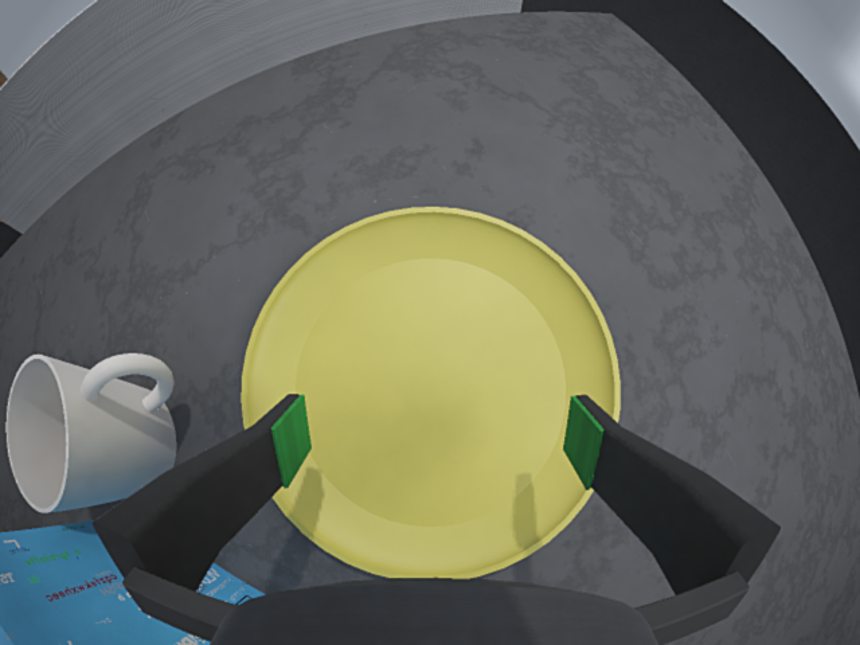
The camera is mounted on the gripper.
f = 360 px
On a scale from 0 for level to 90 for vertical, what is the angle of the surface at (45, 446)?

Around 88°

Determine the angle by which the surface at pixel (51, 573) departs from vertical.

Around 0°

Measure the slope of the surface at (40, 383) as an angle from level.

Around 89°

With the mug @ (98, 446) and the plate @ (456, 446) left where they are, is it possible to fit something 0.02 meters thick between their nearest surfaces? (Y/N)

Y

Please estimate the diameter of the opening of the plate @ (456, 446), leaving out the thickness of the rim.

Around 0.19 meters

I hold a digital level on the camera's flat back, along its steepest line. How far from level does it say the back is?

Around 16°

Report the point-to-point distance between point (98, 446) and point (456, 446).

Around 0.18 meters

